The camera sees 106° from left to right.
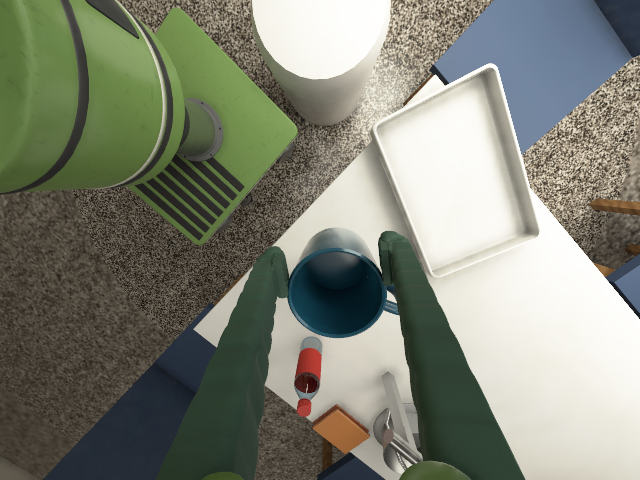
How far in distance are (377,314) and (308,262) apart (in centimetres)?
11.7

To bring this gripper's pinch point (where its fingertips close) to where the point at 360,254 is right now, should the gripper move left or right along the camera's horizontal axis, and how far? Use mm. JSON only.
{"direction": "right", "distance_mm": 22}

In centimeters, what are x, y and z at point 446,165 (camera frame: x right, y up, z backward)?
(31.1, 18.3, -58.8)

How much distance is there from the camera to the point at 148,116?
15.52 inches

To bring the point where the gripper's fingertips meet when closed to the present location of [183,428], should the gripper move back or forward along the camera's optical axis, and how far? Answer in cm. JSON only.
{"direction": "back", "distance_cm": 16.3}

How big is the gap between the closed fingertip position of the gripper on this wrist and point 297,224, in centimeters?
42.8

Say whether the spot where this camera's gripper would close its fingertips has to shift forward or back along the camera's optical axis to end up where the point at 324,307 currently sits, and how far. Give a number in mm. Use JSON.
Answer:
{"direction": "forward", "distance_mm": 34}

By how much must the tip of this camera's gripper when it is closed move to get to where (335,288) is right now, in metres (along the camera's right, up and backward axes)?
(0.008, -0.044, -0.079)

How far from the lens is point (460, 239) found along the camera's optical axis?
0.63 meters

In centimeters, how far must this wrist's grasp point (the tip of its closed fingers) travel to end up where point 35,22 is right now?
37.6

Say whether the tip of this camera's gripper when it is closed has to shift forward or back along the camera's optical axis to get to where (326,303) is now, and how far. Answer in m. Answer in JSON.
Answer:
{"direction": "forward", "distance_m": 0.043}

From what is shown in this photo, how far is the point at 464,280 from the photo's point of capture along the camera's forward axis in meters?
0.67

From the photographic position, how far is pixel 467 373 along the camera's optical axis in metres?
0.07

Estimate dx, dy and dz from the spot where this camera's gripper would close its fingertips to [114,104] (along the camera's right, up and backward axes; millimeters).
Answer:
(-298, 208, -99)

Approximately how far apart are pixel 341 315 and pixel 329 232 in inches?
3.56

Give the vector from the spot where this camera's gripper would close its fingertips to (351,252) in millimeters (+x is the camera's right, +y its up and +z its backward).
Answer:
(15, 9, 30)

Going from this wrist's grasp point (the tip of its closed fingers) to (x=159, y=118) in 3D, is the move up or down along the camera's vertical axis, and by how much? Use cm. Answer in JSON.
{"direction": "up", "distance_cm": 23.2}

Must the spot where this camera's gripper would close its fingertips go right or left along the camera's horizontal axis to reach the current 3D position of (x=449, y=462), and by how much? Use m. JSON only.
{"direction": "right", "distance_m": 0.017}

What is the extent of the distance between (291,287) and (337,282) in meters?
0.10

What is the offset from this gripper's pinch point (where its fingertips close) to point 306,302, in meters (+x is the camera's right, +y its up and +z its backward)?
(-0.026, -0.047, -0.021)
